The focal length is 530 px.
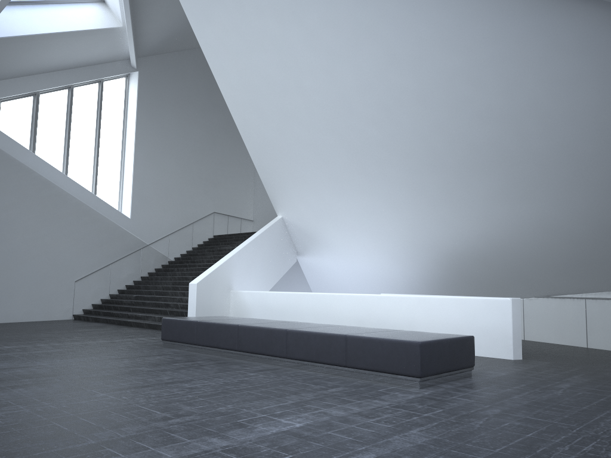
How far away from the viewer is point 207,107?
973 inches

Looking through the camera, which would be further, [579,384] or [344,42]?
[344,42]

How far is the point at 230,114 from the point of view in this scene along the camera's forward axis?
26369 mm

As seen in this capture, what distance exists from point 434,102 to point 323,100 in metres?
3.04

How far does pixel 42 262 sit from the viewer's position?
55.2 ft

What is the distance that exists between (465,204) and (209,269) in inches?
266

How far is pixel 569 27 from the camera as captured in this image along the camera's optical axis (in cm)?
780

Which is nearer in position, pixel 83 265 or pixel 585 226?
pixel 585 226

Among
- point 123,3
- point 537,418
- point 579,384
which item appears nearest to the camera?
point 537,418

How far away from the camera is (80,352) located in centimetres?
930

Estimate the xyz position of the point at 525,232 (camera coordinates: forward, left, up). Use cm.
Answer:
(1165, -485, -7)

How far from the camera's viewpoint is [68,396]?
5.62 meters

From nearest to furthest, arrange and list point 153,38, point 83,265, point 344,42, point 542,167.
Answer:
point 542,167
point 344,42
point 83,265
point 153,38

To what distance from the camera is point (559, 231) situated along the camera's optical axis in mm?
11002

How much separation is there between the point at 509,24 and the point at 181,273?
46.8ft

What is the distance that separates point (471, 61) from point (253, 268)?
945cm

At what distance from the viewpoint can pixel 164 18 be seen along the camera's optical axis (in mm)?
19231

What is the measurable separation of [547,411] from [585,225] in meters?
6.24

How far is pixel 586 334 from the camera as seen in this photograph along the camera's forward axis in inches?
466

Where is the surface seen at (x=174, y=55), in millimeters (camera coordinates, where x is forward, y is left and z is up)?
(22780, 5638, 7462)

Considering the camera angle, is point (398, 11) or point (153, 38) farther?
point (153, 38)

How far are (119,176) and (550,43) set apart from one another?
16.6m

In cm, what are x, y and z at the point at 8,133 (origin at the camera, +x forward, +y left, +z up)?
(1661, 932, 301)
